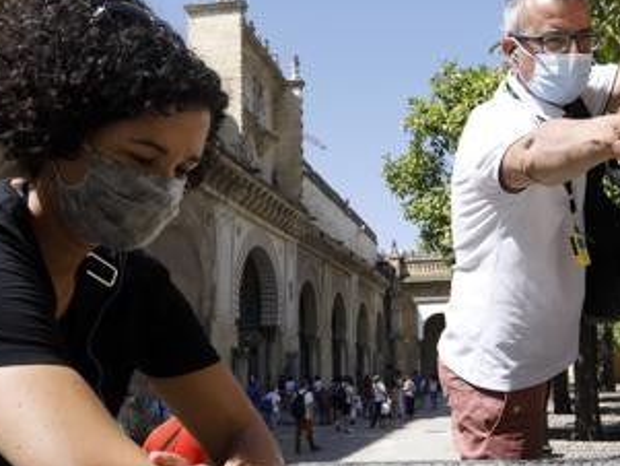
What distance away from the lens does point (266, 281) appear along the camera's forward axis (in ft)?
88.6

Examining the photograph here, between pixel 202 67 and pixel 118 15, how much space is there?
7.3 inches

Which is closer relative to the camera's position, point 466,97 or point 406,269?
point 466,97

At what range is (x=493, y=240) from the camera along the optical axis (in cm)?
274

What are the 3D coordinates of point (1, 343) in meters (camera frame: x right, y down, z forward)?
(-0.43, 0.16, 1.40)

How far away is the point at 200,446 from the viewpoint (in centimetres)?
213

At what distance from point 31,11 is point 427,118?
2138cm

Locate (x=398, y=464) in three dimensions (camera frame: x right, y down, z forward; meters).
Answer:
(0.29, 0.75, 3.13)

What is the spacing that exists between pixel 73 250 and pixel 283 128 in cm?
3011

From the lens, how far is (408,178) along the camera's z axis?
23.8m

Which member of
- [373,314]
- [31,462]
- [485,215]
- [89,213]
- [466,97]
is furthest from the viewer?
[373,314]

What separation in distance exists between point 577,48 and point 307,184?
1196 inches

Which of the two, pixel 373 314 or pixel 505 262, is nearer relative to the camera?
pixel 505 262

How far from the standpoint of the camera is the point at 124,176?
177cm

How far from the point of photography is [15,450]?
1.37 m

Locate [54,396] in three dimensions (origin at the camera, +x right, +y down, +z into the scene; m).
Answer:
(-0.35, 0.23, 1.36)

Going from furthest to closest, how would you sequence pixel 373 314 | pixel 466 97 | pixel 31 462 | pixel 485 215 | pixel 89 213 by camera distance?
pixel 373 314, pixel 466 97, pixel 485 215, pixel 89 213, pixel 31 462

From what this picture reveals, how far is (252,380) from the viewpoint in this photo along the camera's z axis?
77.1 ft

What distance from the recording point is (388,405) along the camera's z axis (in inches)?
1000

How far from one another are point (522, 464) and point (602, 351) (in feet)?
91.7

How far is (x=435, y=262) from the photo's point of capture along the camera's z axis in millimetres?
46765

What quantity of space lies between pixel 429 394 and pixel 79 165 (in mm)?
40366

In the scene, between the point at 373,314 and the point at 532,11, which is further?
the point at 373,314
